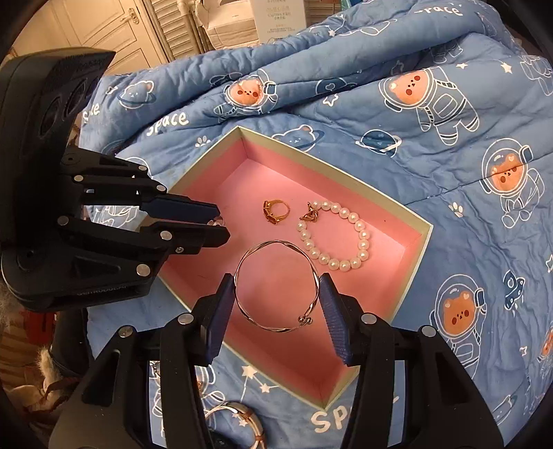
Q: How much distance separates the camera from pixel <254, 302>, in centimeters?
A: 17 centimeters
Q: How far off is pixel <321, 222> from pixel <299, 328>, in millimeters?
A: 95 millimeters
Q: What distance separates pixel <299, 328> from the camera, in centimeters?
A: 15 centimeters
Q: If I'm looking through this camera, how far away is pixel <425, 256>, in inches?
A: 6 inches
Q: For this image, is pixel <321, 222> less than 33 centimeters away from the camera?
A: yep
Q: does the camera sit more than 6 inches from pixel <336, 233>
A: yep
